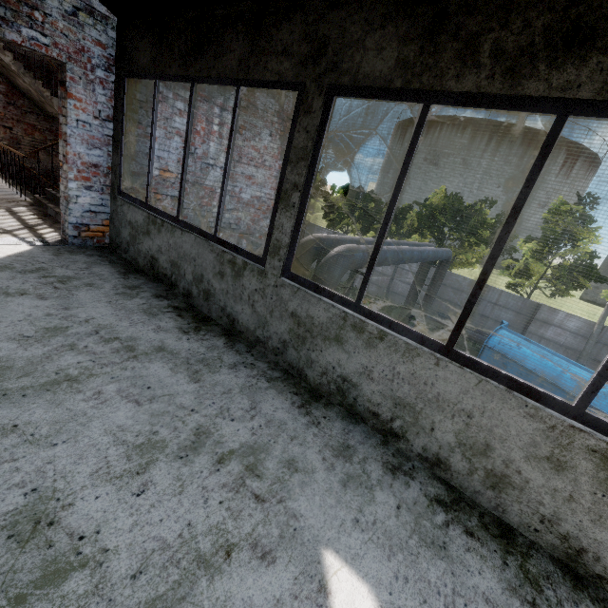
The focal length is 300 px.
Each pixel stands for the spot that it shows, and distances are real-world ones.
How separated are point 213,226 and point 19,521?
543 centimetres

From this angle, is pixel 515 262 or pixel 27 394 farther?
pixel 515 262

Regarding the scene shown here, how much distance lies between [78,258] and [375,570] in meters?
4.58

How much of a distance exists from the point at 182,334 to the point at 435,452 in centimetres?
239

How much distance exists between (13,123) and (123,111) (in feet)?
35.1

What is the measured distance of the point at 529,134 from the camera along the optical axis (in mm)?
66750

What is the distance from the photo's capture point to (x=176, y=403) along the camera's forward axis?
2.14m

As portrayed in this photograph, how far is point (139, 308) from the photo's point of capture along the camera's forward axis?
10.6ft

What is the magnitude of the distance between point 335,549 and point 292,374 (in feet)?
4.76

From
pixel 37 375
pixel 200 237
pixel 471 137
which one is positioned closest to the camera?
pixel 37 375

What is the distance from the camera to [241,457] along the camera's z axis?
188 cm

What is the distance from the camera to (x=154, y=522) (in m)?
1.43

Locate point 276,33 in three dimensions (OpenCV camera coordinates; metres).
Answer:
(-0.22, -2.17, 2.44)

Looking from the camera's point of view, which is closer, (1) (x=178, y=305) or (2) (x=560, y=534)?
(2) (x=560, y=534)

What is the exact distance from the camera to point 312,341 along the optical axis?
8.73 ft

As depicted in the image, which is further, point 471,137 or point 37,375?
point 471,137

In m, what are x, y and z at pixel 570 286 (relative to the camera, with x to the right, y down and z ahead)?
(17.57, -1.16, 20.05)

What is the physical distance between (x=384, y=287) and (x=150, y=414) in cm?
2233

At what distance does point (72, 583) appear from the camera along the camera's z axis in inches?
46.1

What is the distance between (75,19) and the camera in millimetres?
3475

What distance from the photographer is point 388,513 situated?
1788 mm

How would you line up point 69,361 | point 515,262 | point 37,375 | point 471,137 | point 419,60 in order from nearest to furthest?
point 419,60, point 37,375, point 69,361, point 515,262, point 471,137

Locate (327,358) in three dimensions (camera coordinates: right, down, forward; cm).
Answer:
(20, 47, 259)
